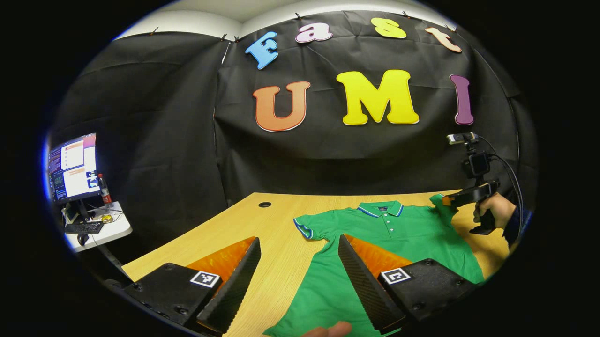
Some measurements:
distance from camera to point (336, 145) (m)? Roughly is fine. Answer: approx. 0.53 m
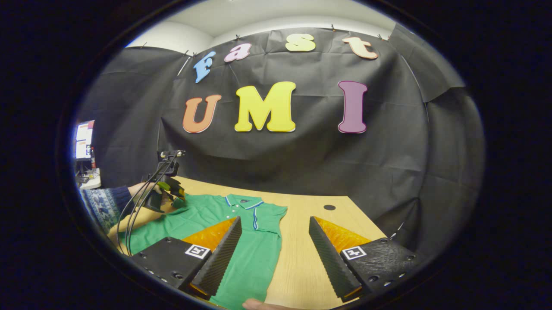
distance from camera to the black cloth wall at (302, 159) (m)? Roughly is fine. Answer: approx. 0.70 m
